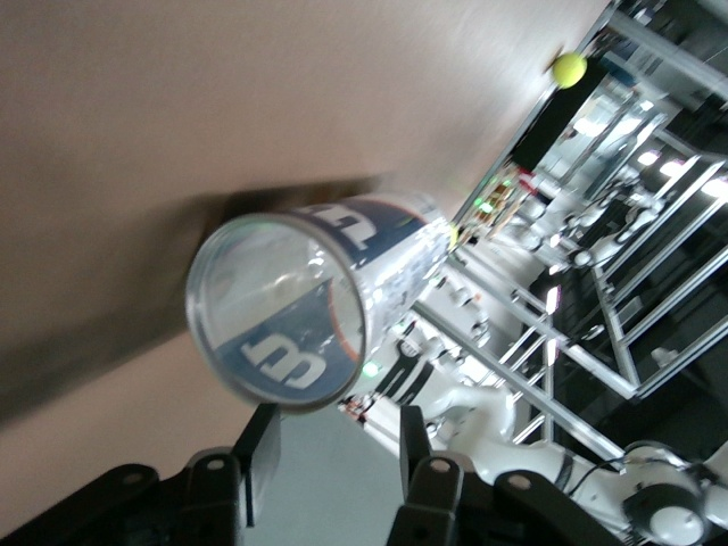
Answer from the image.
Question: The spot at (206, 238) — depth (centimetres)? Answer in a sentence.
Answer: The photo places the spot at (206, 238) at a depth of 15.8 centimetres.

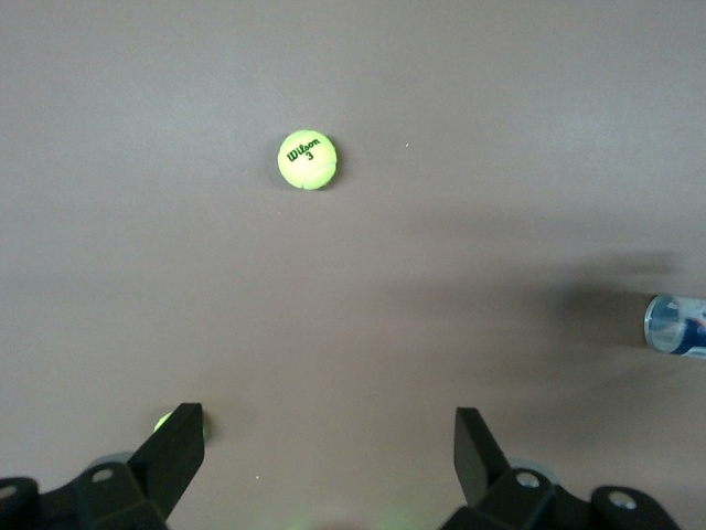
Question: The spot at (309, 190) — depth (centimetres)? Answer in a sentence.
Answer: The photo places the spot at (309, 190) at a depth of 54.8 centimetres.

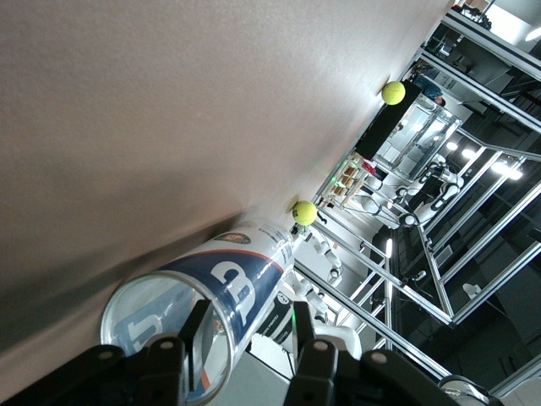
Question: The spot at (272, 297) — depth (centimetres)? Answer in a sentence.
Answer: The photo places the spot at (272, 297) at a depth of 22.1 centimetres.

